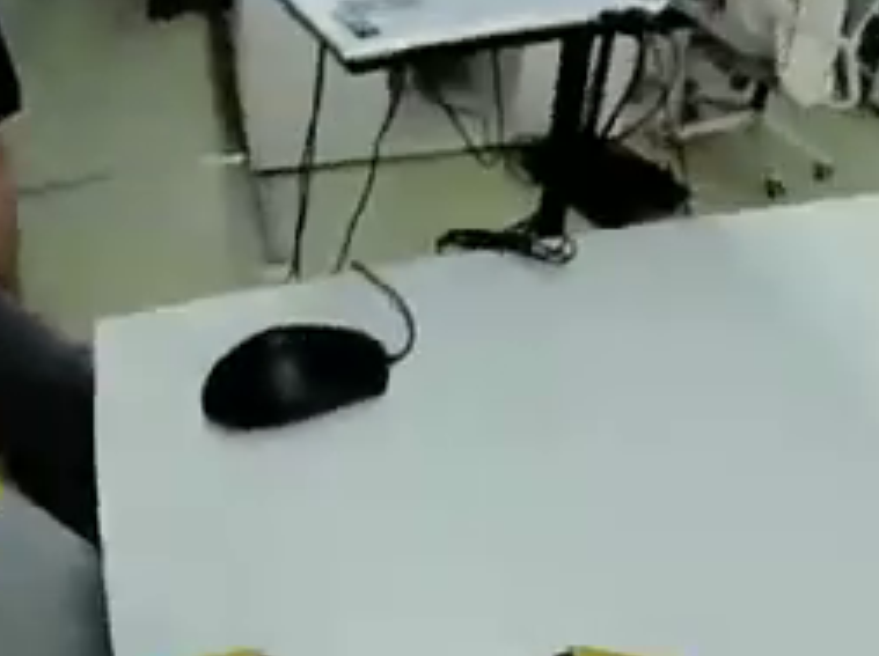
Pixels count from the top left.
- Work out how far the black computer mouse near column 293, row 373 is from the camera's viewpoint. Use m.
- I'd estimate 0.419 metres.
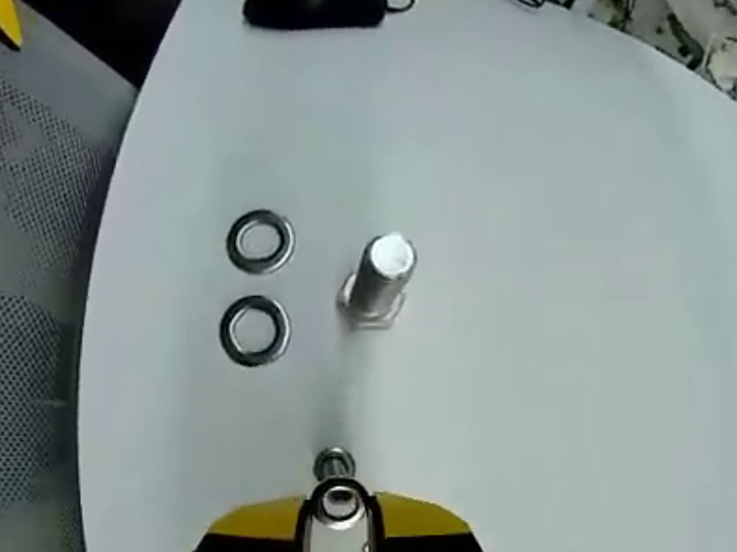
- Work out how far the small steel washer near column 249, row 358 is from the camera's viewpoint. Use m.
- I'd estimate 0.191 metres.
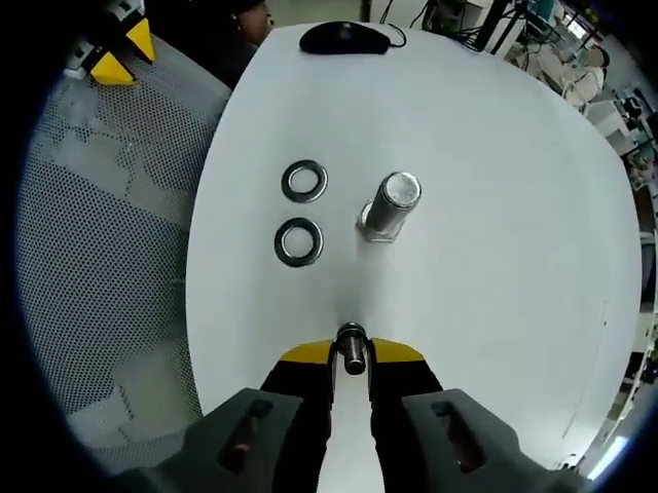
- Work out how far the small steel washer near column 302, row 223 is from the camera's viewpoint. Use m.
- I'd estimate 0.153 metres.
